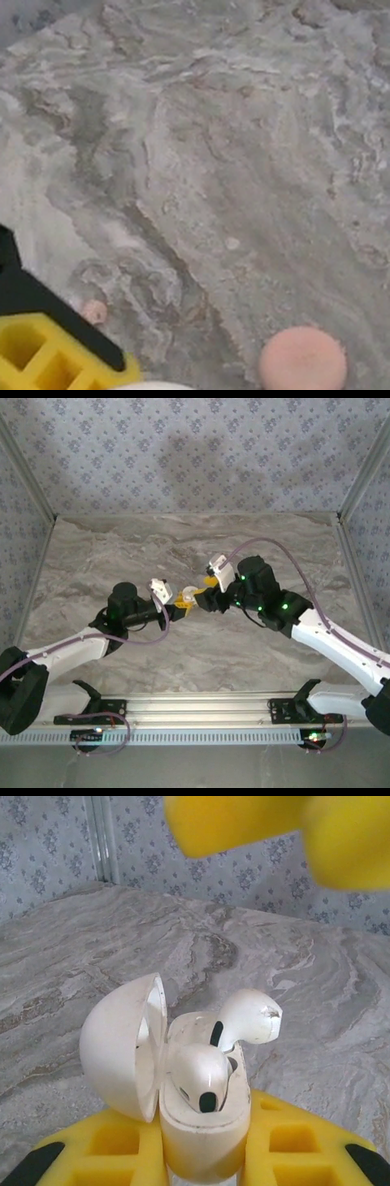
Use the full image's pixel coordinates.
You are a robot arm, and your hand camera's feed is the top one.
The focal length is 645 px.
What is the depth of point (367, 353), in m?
0.380
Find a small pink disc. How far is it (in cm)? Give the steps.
Pixel: (301, 367)
Opposite edges: (259, 368), (347, 368)
Span in pixels = 347 - 259 = 88 px
Physical span ≈ 4.9 cm
Distance = focal length * physical span / span in pixels = 645 * 4.9 / 88 = 35.9 cm
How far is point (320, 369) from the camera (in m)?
0.356
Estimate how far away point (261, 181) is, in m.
0.479
